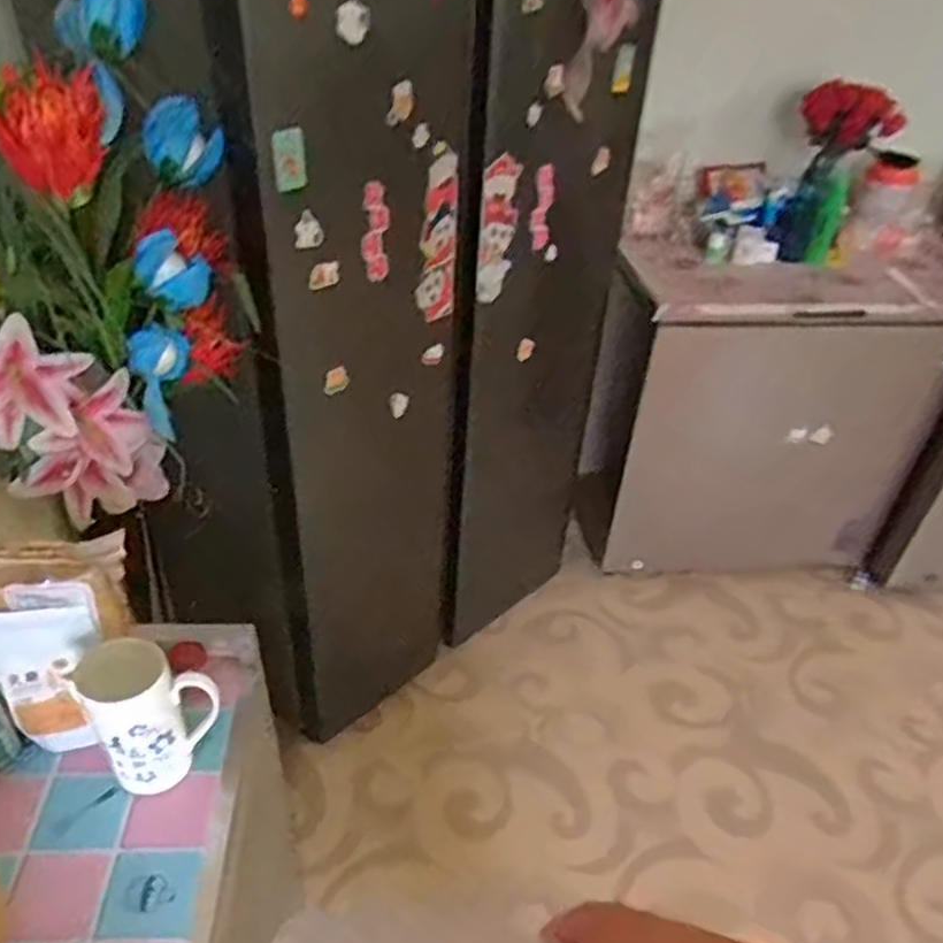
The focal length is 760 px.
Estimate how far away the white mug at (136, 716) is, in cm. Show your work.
Endpoints: (102, 641), (175, 787)
True size ≈ 18.3 cm
Size in the image = √((175 - 102)² + (787 - 641)²) = 163 px
Depth = focal length · true size / size in the image = 760 · 18.3 / 163 = 85.3 cm
